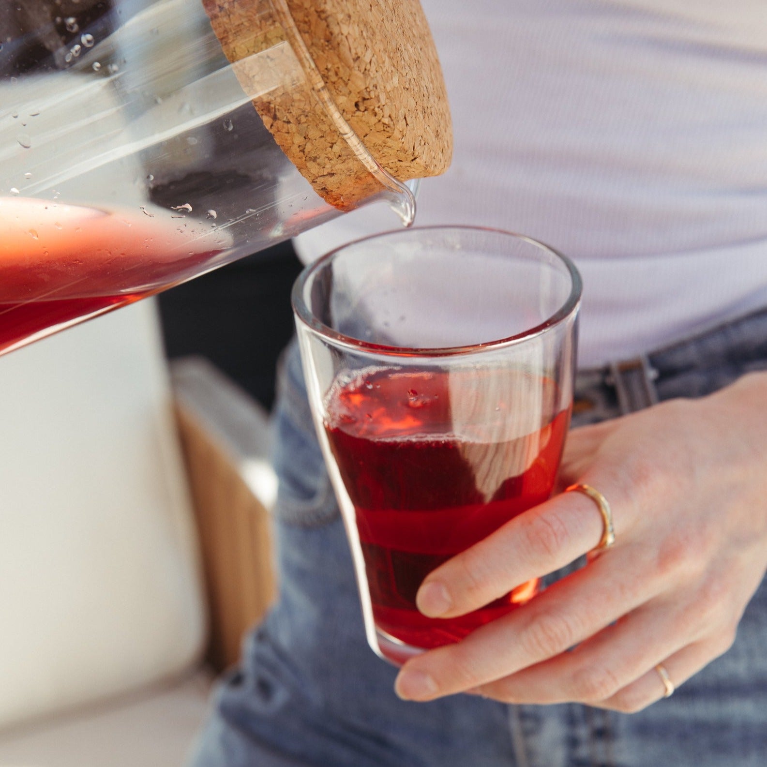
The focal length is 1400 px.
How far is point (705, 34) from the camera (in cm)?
46.6
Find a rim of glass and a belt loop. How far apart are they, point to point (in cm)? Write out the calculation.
Rim of glass: pixel (431, 351), depth ≈ 37.8 cm
Belt loop: pixel (633, 383), depth ≈ 51.4 cm
Difference in the image plane ≈ 7.9 cm
Depth difference = 51.4 − 37.8 = 13.6 cm
Total distance = √(difference in the image plane² + depth difference²) = √(7.9² + 13.6²) = 15.7 cm
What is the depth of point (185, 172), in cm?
34.4
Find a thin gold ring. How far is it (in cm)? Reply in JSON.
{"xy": [602, 511], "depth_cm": 40.7}
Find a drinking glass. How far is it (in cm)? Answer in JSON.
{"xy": [437, 404], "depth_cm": 39.3}
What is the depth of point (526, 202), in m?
0.50
